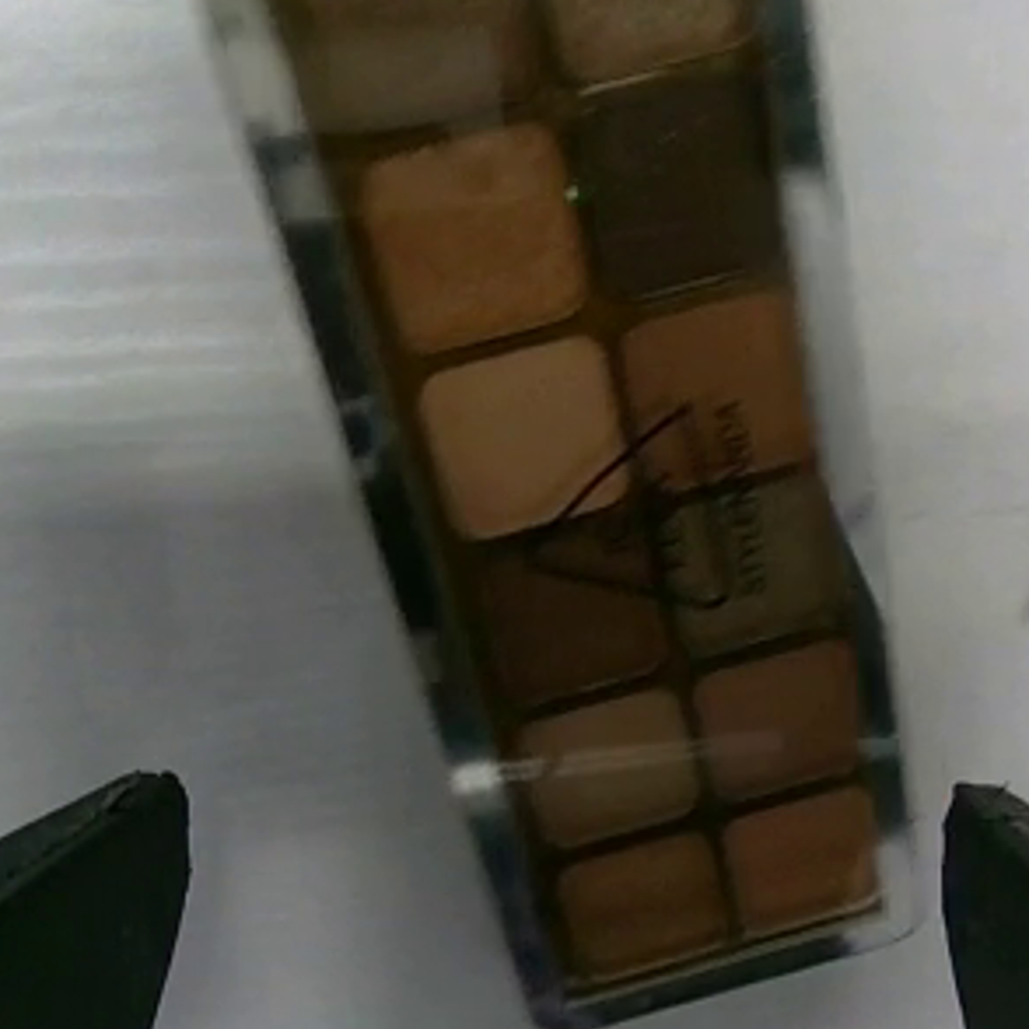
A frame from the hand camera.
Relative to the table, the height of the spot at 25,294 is zero centimetres.
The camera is fourteen centimetres above the table.
